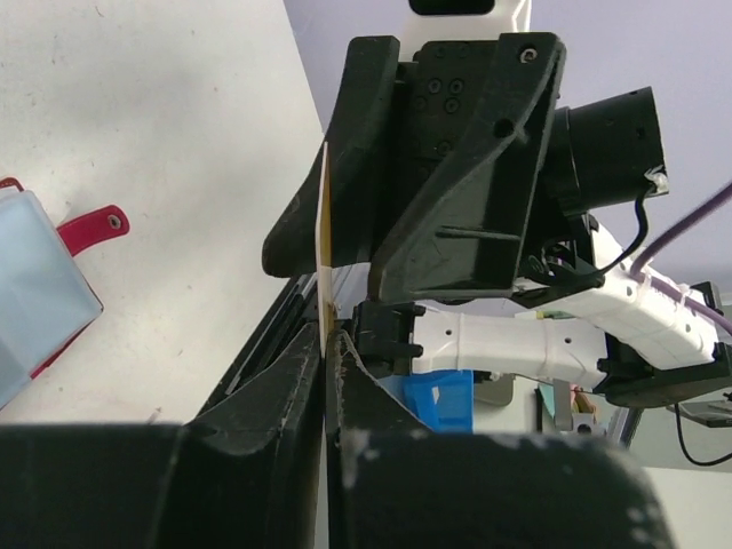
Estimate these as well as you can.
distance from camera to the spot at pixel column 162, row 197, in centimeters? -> Approximately 40.8 cm.
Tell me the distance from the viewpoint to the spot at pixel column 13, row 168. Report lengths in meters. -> It's roughly 0.290 m from the lens.
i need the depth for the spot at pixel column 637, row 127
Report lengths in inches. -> Looks like 9.7 in.
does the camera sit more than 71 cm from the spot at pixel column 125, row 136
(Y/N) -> N
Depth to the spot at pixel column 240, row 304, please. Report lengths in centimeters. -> It's about 50.2 cm away.
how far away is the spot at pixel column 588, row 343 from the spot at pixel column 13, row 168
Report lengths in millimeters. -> roughly 513 mm
